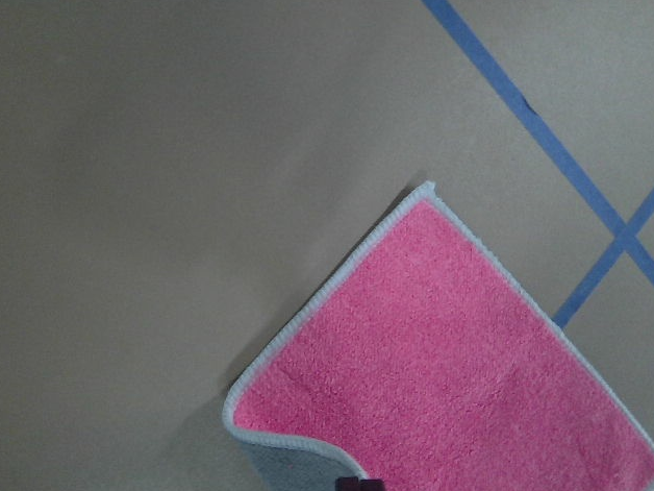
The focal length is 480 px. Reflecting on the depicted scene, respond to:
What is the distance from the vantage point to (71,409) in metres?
0.210

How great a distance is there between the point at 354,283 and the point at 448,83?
0.353 ft

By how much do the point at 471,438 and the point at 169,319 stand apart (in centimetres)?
17.1

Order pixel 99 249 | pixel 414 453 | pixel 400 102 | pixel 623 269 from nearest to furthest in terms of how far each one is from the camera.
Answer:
pixel 99 249
pixel 400 102
pixel 414 453
pixel 623 269

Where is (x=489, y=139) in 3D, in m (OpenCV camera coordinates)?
(0.083, -0.054, 0.246)

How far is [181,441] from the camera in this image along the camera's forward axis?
0.223 metres

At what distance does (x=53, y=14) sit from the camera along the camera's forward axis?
192 mm

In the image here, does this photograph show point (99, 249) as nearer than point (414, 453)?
Yes

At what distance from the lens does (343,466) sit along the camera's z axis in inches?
7.55

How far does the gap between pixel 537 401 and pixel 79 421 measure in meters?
0.234

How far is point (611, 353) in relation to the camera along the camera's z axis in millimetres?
281

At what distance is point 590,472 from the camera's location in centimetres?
28.5

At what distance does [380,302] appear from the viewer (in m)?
0.240

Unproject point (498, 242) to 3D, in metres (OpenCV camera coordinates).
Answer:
(0.090, -0.002, 0.254)

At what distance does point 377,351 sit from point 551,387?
0.355 feet

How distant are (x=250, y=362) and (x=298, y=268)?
4.9 centimetres

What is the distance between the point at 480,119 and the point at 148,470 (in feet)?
0.759

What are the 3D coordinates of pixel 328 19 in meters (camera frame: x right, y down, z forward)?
(0.001, -0.103, 0.220)

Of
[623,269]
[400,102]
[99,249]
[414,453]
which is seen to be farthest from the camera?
[623,269]

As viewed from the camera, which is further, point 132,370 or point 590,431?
point 590,431

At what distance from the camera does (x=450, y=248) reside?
0.247m

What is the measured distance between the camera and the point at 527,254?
0.259 m
